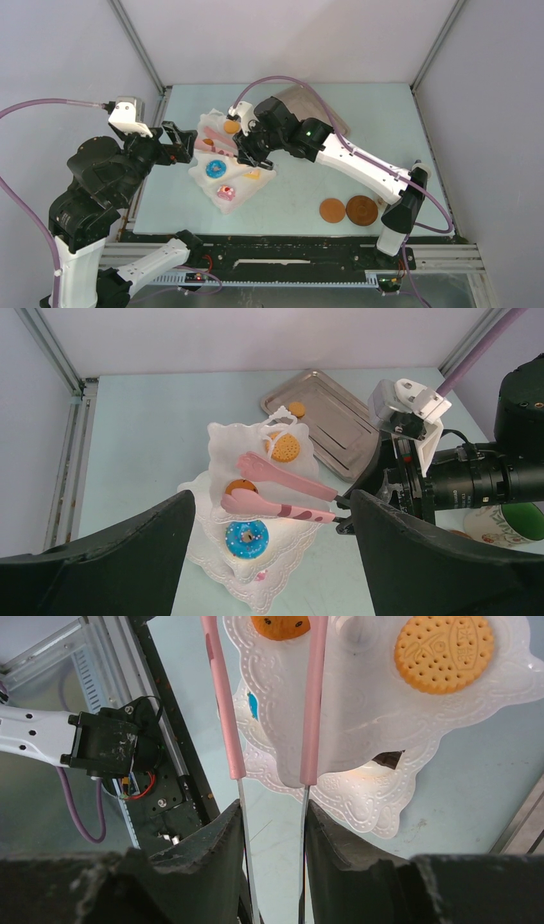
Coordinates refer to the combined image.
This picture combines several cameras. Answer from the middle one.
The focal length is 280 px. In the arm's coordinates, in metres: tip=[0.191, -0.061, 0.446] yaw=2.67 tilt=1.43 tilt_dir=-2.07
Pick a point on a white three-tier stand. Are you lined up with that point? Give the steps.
White three-tier stand: pixel (256, 590)
Going straight down, the gripper lands at: (243, 580)
Gap right in the image ≈ 0.031 m
Gap up in the image ≈ 0.001 m
Image right, in the arm's axes = (cos(yaw), sin(yaw)) = (cos(2.67), sin(2.67)) = (-0.891, 0.454)
Image up, in the arm's axes = (-sin(yaw), cos(yaw)) = (-0.454, -0.891)
Move = gap right * image right + gap up * image up = 0.031 * (-0.891, 0.454) + 0.001 * (-0.454, -0.891) = (-0.028, 0.013) m
Target = tip + move = (0.191, -0.061) + (-0.028, 0.013) = (0.163, -0.048) m
Distance to move = sqrt((-0.028)^2 + 0.013^2) = 0.031 m
Lined up (within 0.02 m)? 0.031 >= 0.02, so no
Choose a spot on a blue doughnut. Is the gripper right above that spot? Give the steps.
Blue doughnut: pixel (247, 539)
Going straight down, the gripper lands at: (243, 580)
Gap right in the image ≈ 0.003 m
Gap up in the image ≈ 0.059 m
Image right, in the arm's axes = (cos(yaw), sin(yaw)) = (cos(2.67), sin(2.67)) = (-0.891, 0.454)
Image up, in the arm's axes = (-sin(yaw), cos(yaw)) = (-0.454, -0.891)
Move = gap right * image right + gap up * image up = 0.003 * (-0.891, 0.454) + 0.059 * (-0.454, -0.891) = (-0.029, -0.051) m
Target = tip + move = (0.191, -0.061) + (-0.029, -0.051) = (0.162, -0.112) m
Distance to move = sqrt((-0.029)^2 + (-0.051)^2) = 0.059 m
Lined up (within 0.02 m)? 0.059 >= 0.02, so no
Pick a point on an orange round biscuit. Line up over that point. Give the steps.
Orange round biscuit: pixel (283, 446)
Going straight down, the gripper lands at: (243, 580)
Gap right in the image ≈ 0.042 m
Gap up in the image ≈ 0.158 m
Image right, in the arm's axes = (cos(yaw), sin(yaw)) = (cos(2.67), sin(2.67)) = (-0.891, 0.454)
Image up, in the arm's axes = (-sin(yaw), cos(yaw)) = (-0.454, -0.891)
Move = gap right * image right + gap up * image up = 0.042 * (-0.891, 0.454) + 0.158 * (-0.454, -0.891) = (-0.109, -0.122) m
Target = tip + move = (0.191, -0.061) + (-0.109, -0.122) = (0.082, -0.183) m
Distance to move = sqrt((-0.109)^2 + (-0.122)^2) = 0.164 m
Lined up already (within 0.02 m)? 0.164 >= 0.02, so no
